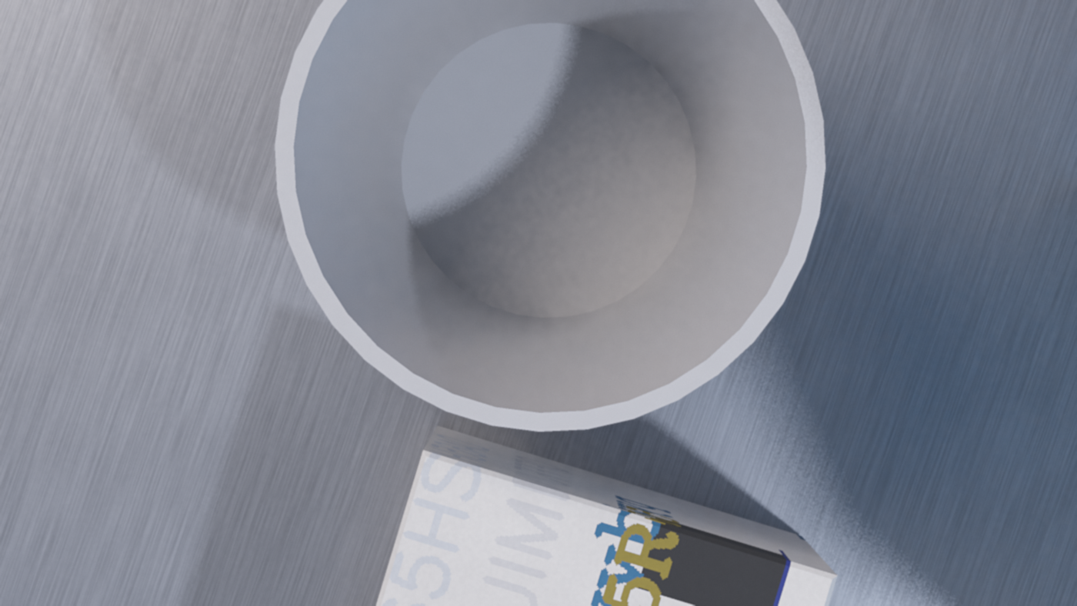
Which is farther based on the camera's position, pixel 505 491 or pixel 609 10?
pixel 609 10

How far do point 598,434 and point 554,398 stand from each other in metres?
0.076

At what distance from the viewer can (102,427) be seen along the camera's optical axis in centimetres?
52.8

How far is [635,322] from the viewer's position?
497mm

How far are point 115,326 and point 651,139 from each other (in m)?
0.109

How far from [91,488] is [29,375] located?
2.5cm

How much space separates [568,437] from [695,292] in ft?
0.181

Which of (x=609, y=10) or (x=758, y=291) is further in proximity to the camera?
(x=609, y=10)

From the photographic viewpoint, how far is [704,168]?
0.515 meters

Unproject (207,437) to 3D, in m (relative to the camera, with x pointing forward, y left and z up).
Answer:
(0.528, 0.064, -0.026)

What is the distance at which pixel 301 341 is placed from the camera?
0.527m

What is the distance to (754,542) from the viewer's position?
0.479 meters

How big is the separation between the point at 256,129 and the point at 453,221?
42 millimetres

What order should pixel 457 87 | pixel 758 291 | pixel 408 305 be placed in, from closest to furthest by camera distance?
pixel 758 291
pixel 408 305
pixel 457 87

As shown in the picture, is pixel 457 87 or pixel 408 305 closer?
pixel 408 305

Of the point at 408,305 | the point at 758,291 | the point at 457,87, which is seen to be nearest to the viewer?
the point at 758,291

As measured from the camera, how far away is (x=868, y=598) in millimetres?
528

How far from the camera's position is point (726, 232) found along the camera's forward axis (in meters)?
0.488

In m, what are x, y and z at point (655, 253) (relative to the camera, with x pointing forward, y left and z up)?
(0.523, -0.022, 0.009)

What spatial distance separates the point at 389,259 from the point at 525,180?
42 mm

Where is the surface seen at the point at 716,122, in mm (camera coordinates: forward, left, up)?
(500, -32, 33)

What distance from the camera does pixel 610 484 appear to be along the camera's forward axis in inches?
20.16

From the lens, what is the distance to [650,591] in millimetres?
463
